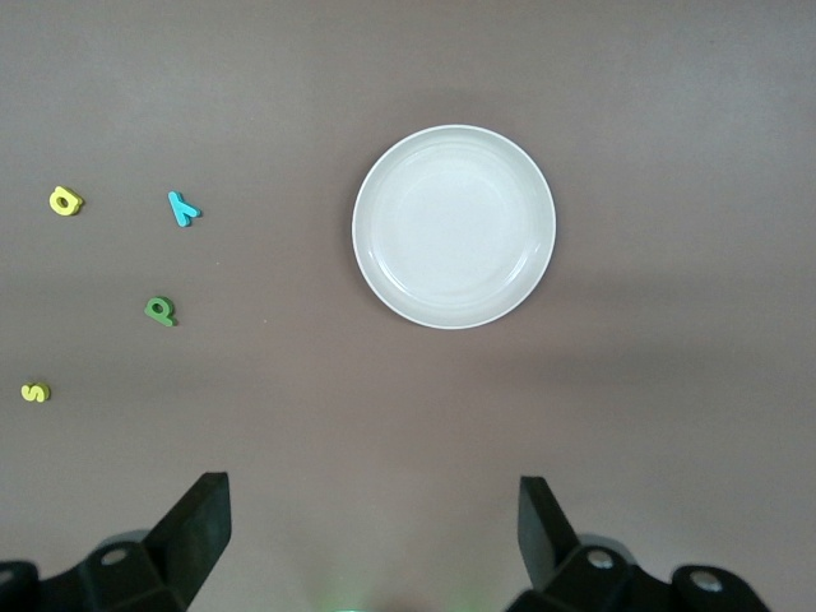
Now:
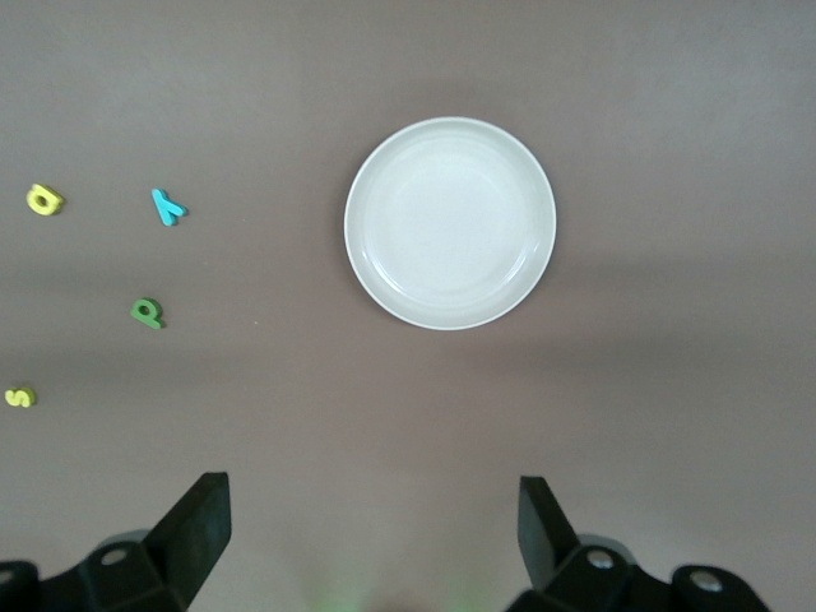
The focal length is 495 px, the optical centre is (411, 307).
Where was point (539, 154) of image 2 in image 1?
[540, 161]
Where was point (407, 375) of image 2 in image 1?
[411, 373]
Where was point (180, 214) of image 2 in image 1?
[194, 216]
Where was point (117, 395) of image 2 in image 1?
[129, 392]
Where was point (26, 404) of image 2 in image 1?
[40, 399]
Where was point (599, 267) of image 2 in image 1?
[598, 269]
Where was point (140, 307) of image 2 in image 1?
[154, 306]
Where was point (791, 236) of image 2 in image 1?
[782, 241]
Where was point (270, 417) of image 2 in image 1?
[278, 414]
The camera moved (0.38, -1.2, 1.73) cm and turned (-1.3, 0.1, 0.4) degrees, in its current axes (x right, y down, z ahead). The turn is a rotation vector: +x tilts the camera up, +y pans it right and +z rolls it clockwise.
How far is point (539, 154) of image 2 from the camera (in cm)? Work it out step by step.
Same point in image 1: (540, 161)
Lens distortion: small
Corrected for the turn = (540, 161) rotated by (1.3, -0.1, -0.4) degrees = (539, 148)
Disparity in y = 148 − 154 = -6 px, too small to triangulate
Depth by eye ≈ 46.6 cm
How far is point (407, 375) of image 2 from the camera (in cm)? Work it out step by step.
Same point in image 1: (411, 373)
Lens distortion: small
Corrected for the turn = (411, 373) rotated by (1.3, -0.1, -0.4) degrees = (411, 362)
Disparity in y = 362 − 375 = -13 px
Pixels from centre = 362 − 307 = 55 px
Depth = (focal length × move down − pixels from centre × move ahead) ÷ disparity = (495 × (-1.2) − 55 × 1.73) ÷ (-13) = (-594 − 95.15) ÷ (-13) = -689.15 ÷ (-13) = 53.0 cm
